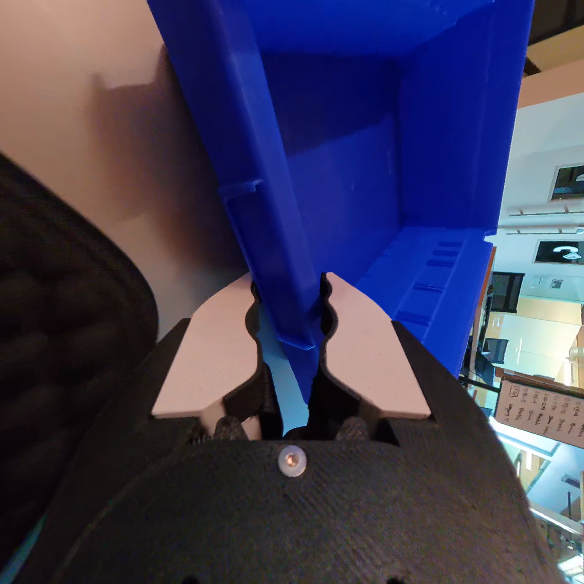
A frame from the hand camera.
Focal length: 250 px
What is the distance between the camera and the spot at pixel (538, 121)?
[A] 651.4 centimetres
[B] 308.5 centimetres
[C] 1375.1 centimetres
[B]
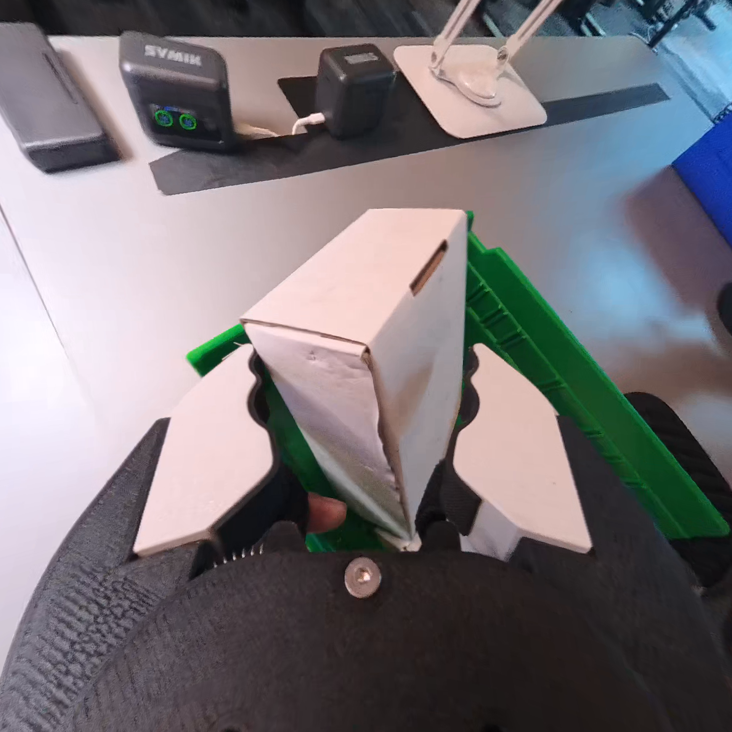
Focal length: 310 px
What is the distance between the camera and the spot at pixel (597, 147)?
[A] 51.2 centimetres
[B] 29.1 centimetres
[A]
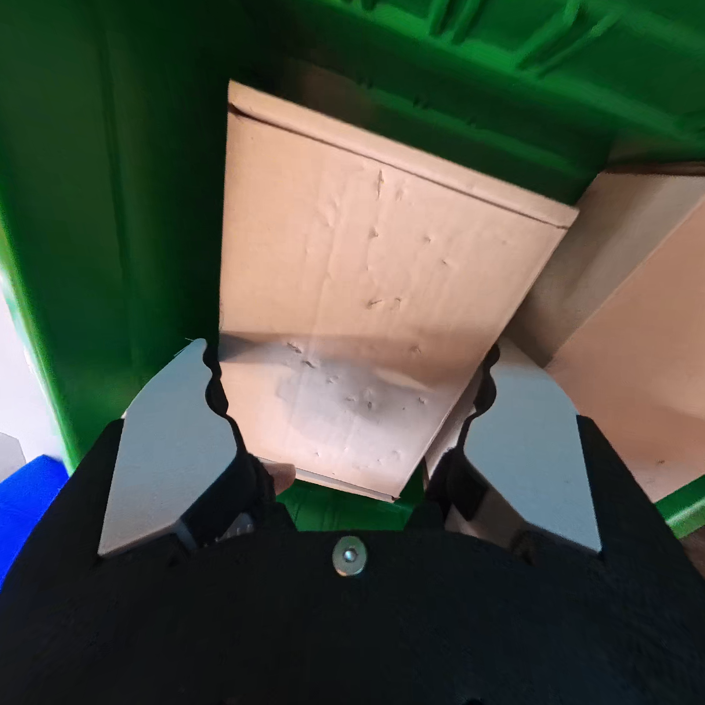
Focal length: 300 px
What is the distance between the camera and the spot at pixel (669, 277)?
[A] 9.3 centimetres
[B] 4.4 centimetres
[A]
